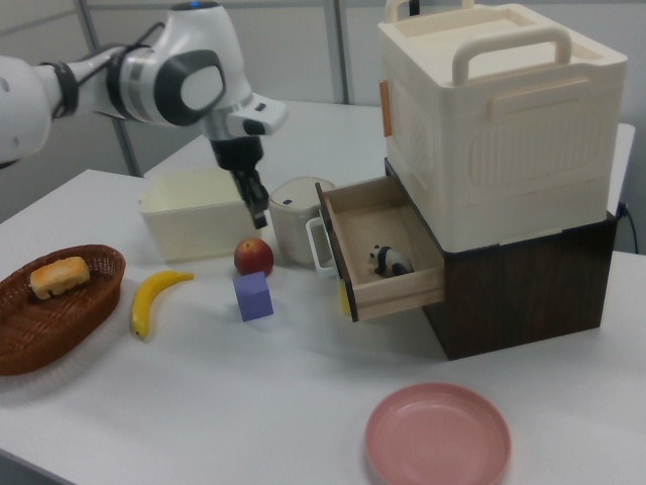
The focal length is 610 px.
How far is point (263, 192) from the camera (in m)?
0.92
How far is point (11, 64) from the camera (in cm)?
60.1
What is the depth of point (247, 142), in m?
0.90
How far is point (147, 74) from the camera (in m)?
0.75
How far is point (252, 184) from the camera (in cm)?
92.6
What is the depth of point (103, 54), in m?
0.81
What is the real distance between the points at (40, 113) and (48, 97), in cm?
2.9
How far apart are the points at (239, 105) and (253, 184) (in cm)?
12.5
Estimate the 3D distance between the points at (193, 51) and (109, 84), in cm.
11.9
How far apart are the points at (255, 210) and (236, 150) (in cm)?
10.8
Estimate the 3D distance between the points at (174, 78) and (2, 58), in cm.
19.8
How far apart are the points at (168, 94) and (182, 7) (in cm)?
13.1
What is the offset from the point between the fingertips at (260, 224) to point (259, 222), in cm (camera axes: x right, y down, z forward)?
0.0, -0.3, -2.0
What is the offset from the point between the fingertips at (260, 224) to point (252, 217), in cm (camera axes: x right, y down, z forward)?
-1.1, -1.1, -2.2
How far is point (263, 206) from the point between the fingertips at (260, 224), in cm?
5.9
